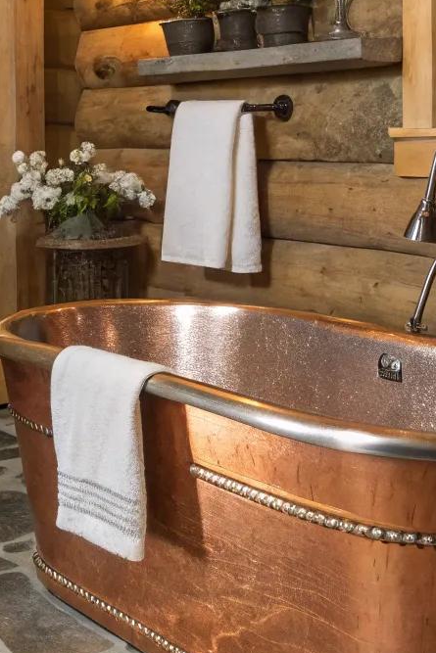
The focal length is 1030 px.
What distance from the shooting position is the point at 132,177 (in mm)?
3489

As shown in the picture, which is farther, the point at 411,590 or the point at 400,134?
the point at 400,134

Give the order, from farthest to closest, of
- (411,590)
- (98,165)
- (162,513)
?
1. (98,165)
2. (162,513)
3. (411,590)

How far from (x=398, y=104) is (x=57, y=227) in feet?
4.32

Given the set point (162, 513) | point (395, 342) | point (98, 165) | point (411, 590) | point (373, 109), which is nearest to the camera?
point (411, 590)

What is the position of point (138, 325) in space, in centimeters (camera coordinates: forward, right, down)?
(281, -22, -1)

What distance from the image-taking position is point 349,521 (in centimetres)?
170

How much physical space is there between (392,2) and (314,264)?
79cm

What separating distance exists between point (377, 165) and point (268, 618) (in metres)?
1.40

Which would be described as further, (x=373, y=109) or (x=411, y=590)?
(x=373, y=109)

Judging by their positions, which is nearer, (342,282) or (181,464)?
(181,464)

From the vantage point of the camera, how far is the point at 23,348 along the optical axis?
227 centimetres

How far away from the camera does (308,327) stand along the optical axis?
2.61 meters

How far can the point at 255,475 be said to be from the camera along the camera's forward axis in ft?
6.01

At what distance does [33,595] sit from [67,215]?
1427mm

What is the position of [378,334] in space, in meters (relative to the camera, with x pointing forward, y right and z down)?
(2.45, 0.38, 0.01)

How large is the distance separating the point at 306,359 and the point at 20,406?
718mm

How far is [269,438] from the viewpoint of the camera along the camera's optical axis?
70.4 inches

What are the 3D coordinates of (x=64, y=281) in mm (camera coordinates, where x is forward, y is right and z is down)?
(3490, -522, -155)

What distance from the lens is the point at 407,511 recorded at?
1.65 m

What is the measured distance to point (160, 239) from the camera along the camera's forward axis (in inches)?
145

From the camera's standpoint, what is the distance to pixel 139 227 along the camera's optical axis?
3.73 m

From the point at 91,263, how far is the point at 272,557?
5.92 ft
